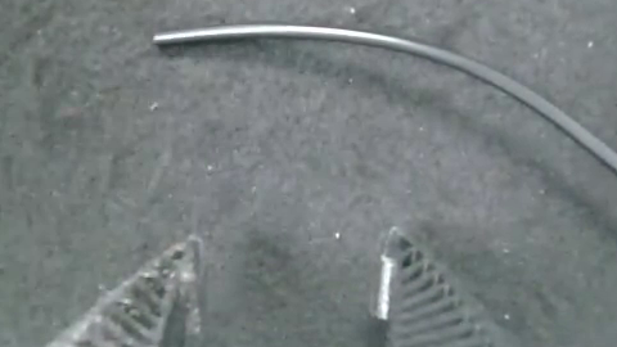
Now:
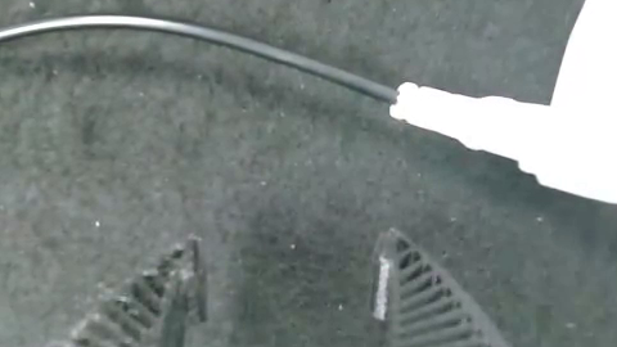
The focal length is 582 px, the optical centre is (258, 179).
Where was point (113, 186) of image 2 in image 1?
[367, 205]
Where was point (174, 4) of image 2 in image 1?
[483, 56]
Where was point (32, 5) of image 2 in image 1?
[353, 12]
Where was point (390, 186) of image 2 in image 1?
[615, 290]
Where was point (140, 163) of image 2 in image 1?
[399, 192]
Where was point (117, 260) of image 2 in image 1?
[347, 274]
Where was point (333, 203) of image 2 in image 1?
[561, 288]
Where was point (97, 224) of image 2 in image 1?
[339, 234]
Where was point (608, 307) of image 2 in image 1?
out of view
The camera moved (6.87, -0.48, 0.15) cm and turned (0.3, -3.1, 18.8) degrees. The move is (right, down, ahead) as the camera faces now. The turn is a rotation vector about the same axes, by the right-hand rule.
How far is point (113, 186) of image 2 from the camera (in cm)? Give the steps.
Match in image 1: (367, 205)
Lens distortion: small
Corrected for the turn = (367, 205) rotated by (-0.3, 3.1, -18.8) degrees = (403, 166)
Parallax in x = 403 - 113 = 290 px
Pixels from centre = 403 - 258 = 145 px
Depth = (focal length * move right - pixels from centre * move ahead) / parallax = (582 * 6.87 - 145 * 0.15) / 290 = (3998.34 - 21.75) / 290 = 3976.59 / 290 = 13.7 cm
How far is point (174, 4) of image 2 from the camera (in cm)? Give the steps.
Match in image 1: (483, 56)
Lens distortion: small
Corrected for the turn = (483, 56) rotated by (-0.3, 3.1, -18.8) degrees = (466, -16)
Parallax in x = 466 - 174 = 292 px
Pixels from centre = 466 - 258 = 208 px
Depth = (focal length * move right - pixels from centre * move ahead) / parallax = (582 * 6.87 - 208 * 0.15) / 292 = (3998.34 - 31.2) / 292 = 3967.14 / 292 = 13.6 cm
